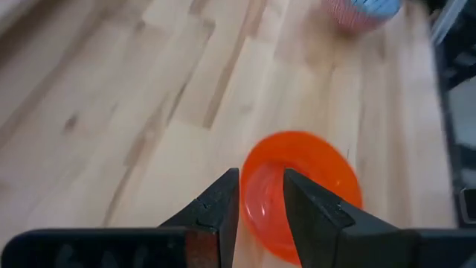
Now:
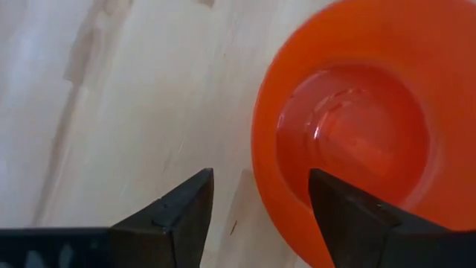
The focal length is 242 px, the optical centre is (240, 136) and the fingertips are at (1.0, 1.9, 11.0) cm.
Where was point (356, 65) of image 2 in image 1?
[281, 160]
